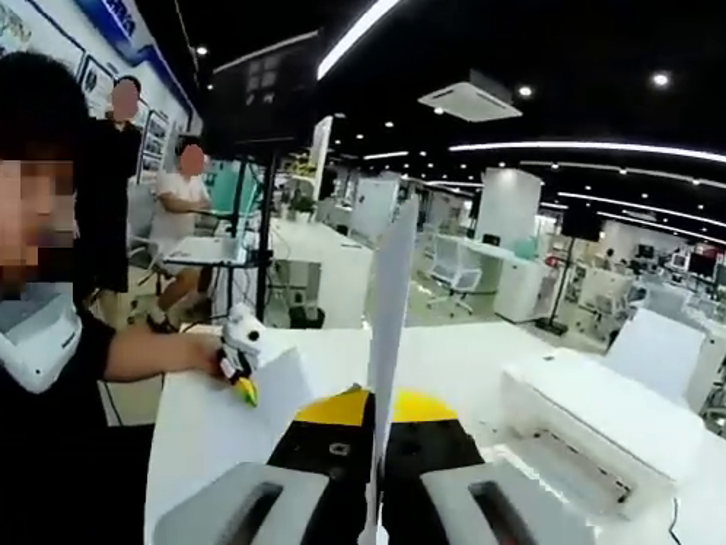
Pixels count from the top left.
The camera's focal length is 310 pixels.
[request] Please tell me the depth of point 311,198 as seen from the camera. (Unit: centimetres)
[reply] 344.2
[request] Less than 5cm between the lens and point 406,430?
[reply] No
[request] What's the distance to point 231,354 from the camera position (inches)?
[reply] 19.8
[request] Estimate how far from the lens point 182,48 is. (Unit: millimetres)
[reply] 2648
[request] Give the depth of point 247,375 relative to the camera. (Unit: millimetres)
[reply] 485
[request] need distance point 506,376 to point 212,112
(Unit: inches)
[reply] 51.0
